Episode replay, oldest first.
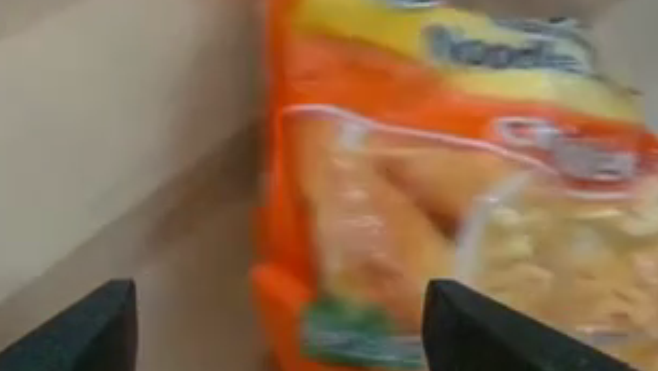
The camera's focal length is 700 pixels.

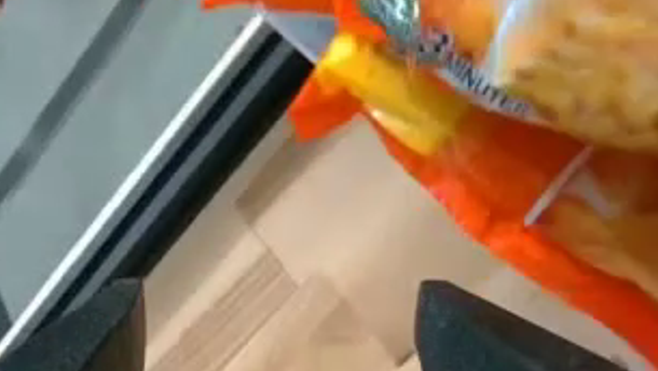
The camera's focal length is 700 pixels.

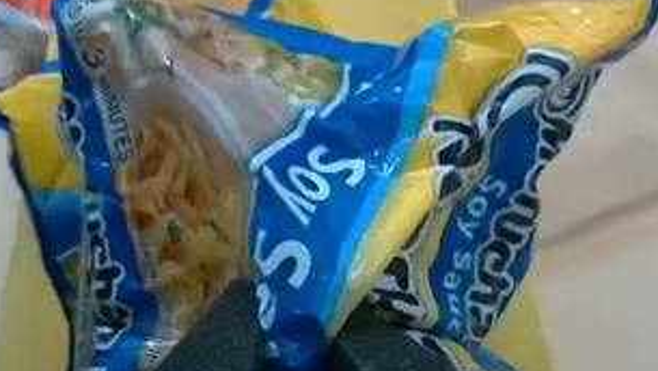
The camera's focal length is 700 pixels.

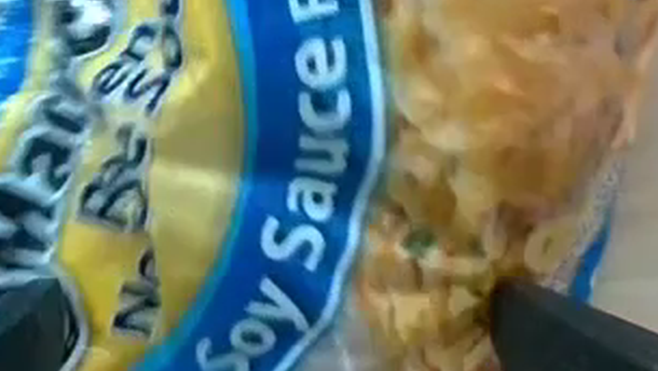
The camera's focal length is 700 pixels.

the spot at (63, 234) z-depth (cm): 11
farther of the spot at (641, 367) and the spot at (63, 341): spot at (63, 341)
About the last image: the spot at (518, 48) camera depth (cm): 10
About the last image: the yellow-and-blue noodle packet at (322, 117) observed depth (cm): 10
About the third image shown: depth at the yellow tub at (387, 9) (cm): 23
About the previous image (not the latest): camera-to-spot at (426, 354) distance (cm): 8
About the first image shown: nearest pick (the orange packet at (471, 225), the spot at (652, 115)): orange packet at (471, 225)
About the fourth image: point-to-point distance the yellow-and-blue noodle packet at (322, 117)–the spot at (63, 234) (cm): 5
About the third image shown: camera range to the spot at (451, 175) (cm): 10
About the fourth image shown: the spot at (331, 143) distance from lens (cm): 10
